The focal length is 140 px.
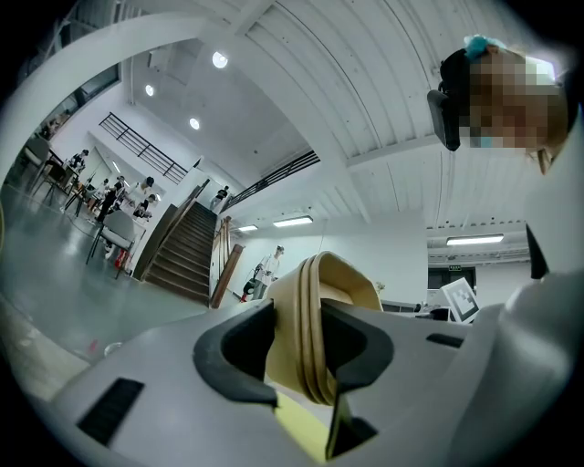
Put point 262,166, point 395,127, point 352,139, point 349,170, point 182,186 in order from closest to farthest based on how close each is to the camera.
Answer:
1. point 395,127
2. point 352,139
3. point 349,170
4. point 182,186
5. point 262,166

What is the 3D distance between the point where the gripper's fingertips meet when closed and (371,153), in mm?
1849

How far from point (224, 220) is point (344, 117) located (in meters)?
4.101

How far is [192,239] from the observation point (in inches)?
120.15

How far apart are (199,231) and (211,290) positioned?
2.118 metres

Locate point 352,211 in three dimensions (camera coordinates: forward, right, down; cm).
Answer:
(247.8, 115.7, -42.7)

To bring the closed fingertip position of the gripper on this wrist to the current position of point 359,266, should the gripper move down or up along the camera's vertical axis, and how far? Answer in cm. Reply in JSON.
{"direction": "down", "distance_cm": 47.9}

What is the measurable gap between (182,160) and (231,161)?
2197 mm

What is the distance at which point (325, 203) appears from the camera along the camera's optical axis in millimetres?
2549

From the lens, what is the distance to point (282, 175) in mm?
3232

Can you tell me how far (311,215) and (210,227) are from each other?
3.445 m

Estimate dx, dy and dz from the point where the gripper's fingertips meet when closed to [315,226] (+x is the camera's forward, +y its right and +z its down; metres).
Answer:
(3.009, 0.523, -0.209)

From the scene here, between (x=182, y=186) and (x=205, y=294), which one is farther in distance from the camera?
(x=205, y=294)

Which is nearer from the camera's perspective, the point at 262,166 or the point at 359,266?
the point at 359,266

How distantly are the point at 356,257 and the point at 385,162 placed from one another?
4.828ft

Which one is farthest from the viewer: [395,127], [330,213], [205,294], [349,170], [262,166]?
[262,166]

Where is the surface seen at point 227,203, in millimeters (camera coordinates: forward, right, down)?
(6044, -3043, -1399)

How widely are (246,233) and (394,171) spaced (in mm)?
5154

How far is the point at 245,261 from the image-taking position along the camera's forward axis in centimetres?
444.1

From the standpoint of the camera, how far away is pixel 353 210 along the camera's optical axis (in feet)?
8.014

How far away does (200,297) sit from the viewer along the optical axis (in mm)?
1986

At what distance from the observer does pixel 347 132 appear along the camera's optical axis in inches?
50.64

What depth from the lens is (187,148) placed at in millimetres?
4515

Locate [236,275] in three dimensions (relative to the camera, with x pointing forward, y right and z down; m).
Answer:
(4.367, -1.883, 1.450)

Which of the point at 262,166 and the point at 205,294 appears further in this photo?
the point at 262,166

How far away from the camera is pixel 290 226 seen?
147.25 inches

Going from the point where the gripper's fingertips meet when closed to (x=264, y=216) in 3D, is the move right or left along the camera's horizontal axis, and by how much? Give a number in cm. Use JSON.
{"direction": "left", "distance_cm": 80.0}
